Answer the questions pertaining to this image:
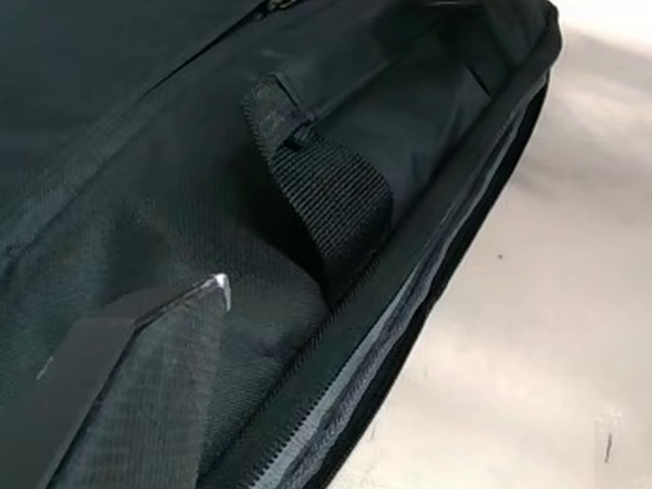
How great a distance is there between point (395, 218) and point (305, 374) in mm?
74

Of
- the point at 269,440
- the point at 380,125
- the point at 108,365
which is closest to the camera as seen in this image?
the point at 108,365

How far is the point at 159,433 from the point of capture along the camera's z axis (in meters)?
0.080

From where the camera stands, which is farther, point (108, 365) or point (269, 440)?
point (269, 440)

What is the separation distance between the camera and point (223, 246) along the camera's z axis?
0.752 ft

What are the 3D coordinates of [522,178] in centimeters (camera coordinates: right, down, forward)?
(9.4, -3.2, 34.8)

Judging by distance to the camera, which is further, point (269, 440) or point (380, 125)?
point (380, 125)

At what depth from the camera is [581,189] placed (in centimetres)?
35.0

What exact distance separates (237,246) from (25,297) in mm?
59

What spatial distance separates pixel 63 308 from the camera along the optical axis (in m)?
0.204

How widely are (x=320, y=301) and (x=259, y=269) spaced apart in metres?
0.021

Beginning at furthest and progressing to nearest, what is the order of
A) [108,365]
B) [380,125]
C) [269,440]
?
[380,125] → [269,440] → [108,365]

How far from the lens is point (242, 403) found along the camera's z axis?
20.1 centimetres

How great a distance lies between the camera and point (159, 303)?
0.283 ft

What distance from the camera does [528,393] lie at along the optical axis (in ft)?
0.862

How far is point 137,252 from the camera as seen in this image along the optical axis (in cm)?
22.0

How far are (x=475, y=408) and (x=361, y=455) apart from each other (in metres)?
0.045

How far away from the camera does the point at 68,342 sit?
0.078 metres

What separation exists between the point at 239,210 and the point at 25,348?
73 millimetres

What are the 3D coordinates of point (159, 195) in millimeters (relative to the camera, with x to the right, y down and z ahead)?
(-50, -15, 232)

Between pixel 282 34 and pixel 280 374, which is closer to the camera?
pixel 280 374

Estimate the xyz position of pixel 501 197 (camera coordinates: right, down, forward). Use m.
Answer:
(0.080, -0.022, 0.335)

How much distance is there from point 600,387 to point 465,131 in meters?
0.114
